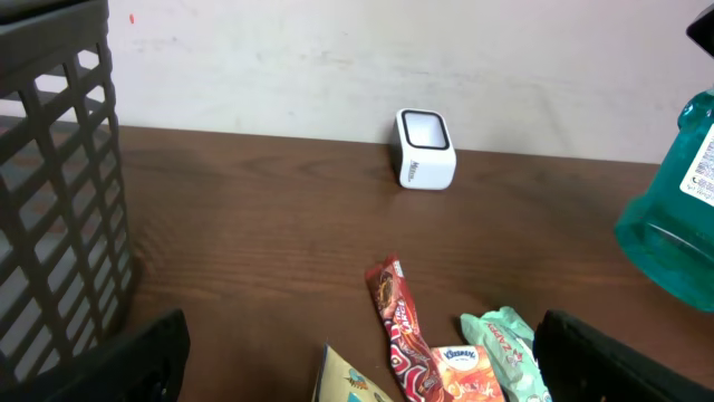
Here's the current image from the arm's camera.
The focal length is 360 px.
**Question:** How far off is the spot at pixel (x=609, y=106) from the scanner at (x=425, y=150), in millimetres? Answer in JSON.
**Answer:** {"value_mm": 430}

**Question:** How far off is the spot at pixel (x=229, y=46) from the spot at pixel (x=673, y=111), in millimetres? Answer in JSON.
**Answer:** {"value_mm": 855}

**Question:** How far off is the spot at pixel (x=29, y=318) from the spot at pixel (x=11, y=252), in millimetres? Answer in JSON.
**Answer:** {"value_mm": 54}

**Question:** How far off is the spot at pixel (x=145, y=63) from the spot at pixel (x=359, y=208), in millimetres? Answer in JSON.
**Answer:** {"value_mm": 388}

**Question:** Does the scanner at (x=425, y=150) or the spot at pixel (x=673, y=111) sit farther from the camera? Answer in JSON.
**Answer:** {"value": "spot at pixel (x=673, y=111)"}

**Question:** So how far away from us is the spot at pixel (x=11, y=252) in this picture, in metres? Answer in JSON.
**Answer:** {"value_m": 0.166}

